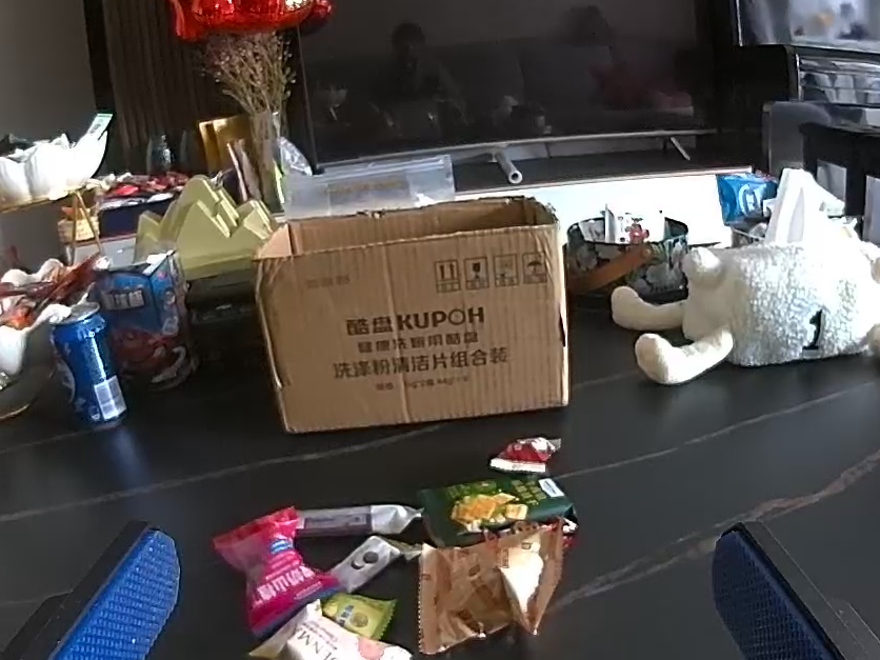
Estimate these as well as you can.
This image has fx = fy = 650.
(1) Which way should the pink pouch slide to reach the nearer side edge of the photo, left or right?
Solution: Left
(2) To put the pink pouch dead centre, is aiming the camera a bit more to the right the correct fix?
Solution: No
